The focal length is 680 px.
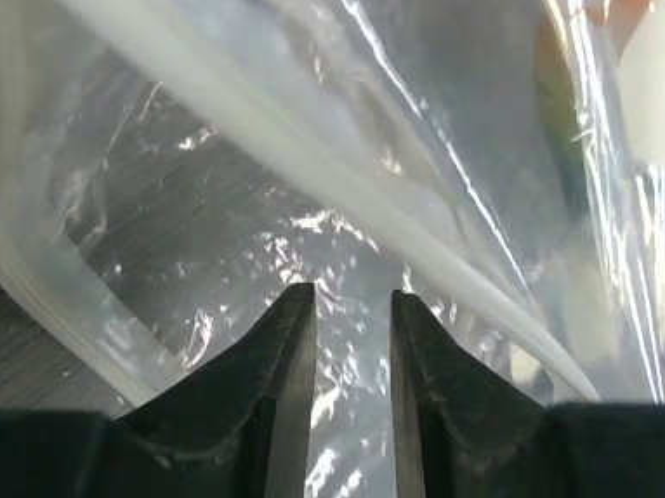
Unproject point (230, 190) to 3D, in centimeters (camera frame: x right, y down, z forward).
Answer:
(-2.4, -1.4, 16.0)

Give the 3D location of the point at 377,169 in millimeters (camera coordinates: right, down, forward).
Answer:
(13, -22, 188)

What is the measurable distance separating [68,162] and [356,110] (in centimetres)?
7.9

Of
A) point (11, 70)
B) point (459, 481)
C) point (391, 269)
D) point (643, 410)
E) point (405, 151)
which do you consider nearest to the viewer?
point (643, 410)

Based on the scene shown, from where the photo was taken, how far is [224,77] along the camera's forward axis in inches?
5.79

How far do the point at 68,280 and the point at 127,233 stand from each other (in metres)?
0.015

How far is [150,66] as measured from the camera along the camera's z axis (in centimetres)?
13.2

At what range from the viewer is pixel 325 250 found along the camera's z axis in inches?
7.62

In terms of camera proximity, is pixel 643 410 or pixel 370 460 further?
pixel 370 460

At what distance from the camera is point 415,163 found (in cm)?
19.9

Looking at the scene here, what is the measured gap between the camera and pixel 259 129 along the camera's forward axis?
15.8cm

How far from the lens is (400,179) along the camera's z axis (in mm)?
196

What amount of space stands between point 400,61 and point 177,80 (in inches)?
2.73

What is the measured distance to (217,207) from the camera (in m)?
0.159

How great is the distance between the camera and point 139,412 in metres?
0.083

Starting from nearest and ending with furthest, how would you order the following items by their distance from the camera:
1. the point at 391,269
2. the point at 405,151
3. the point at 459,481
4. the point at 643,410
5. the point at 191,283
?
1. the point at 643,410
2. the point at 459,481
3. the point at 191,283
4. the point at 405,151
5. the point at 391,269

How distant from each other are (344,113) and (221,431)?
117 millimetres

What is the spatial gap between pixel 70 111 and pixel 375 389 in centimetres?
14.1

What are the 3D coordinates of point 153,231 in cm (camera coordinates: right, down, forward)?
(-3.8, -0.4, 14.5)

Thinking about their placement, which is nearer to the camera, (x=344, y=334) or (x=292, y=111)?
(x=292, y=111)

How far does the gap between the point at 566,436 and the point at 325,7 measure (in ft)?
0.463

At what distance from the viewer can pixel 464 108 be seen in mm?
206

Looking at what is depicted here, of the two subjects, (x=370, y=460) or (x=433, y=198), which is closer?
(x=433, y=198)
